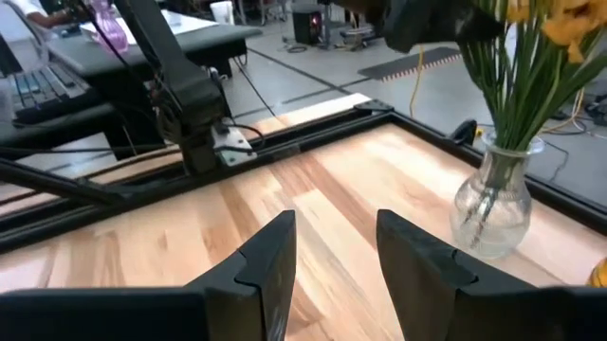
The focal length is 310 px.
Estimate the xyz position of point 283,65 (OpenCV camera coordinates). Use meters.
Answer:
(-0.348, -1.441, 4.164)

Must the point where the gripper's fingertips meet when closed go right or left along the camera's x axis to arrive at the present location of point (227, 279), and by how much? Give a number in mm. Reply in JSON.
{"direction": "left", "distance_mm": 26}

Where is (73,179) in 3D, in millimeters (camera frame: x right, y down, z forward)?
(-324, 11, 418)

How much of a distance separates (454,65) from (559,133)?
64.99 inches

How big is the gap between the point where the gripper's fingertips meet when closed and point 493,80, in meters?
0.222

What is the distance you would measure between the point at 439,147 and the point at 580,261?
10.11 inches

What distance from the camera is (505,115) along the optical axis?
258mm

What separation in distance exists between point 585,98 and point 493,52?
3.030 meters

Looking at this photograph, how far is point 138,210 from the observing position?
46.5cm

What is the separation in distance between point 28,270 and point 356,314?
0.409m

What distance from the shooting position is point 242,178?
0.508m

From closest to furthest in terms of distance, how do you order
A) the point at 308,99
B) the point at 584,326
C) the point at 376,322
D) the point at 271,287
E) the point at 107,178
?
the point at 584,326, the point at 271,287, the point at 376,322, the point at 107,178, the point at 308,99

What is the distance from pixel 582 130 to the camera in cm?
216.4

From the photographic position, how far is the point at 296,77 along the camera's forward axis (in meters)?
3.707

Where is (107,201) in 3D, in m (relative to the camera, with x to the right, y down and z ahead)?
(-0.294, 0.043, 0.445)

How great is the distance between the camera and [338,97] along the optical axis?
309.0 cm

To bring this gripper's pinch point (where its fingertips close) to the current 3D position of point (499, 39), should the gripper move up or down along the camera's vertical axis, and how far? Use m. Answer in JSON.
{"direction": "up", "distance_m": 0.123}

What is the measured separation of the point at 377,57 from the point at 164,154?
4019mm

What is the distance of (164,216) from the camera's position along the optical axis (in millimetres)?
446

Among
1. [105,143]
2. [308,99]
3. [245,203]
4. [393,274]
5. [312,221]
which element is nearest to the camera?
[393,274]

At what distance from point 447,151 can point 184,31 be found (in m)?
0.801

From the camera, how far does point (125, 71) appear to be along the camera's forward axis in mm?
667

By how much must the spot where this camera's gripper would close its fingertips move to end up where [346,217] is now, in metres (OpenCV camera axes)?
(0.040, 0.042, 0.302)

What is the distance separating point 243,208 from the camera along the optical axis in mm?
446

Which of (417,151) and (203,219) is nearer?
(203,219)

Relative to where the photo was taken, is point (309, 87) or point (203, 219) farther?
point (309, 87)

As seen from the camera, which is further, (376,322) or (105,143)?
(105,143)
